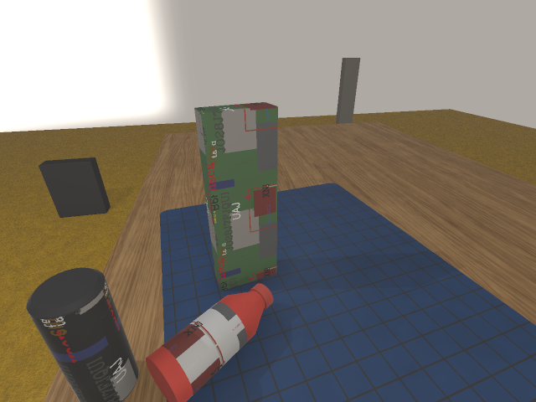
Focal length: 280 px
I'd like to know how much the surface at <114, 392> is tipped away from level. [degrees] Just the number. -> 90
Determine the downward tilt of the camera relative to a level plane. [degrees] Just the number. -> 28
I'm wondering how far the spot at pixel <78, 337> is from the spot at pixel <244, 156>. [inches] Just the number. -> 9
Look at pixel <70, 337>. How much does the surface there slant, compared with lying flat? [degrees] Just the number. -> 90
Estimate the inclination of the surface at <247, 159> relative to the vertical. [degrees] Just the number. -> 0
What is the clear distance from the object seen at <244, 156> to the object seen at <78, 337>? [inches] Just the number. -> 5
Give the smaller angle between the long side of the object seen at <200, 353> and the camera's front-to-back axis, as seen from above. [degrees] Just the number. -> 41
